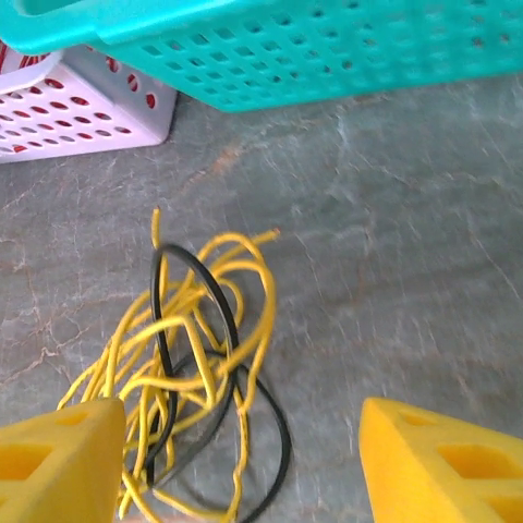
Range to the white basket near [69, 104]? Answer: The estimated depth of the white basket near [69, 104] from the camera is 20.6 cm.
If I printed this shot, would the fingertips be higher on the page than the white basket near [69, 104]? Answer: No.
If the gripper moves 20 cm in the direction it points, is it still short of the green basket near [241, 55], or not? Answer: no
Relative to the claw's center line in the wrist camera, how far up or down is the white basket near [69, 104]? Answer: To line the gripper up with the white basket near [69, 104] in its own frame, it must move 5.0 cm up.
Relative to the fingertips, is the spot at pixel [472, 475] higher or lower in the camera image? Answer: The spot at pixel [472, 475] is lower in the camera image.
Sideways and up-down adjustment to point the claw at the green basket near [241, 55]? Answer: In its own frame, the gripper should go toward the green basket near [241, 55] by 0.1 cm left and 7.1 cm up.
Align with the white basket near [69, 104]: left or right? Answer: To bring the tool in line with the white basket near [69, 104], nudge it left.
